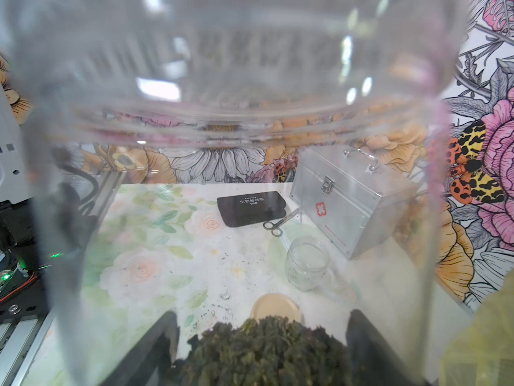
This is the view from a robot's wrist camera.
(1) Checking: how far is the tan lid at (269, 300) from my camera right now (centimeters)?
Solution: I'd estimate 37.9 cm.
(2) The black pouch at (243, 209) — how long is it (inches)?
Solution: Looks like 7.2 in.
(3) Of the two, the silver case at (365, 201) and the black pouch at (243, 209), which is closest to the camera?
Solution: The silver case is nearer the lens.
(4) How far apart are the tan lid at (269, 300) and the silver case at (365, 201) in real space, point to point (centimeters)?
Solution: Approximately 26.7 cm.
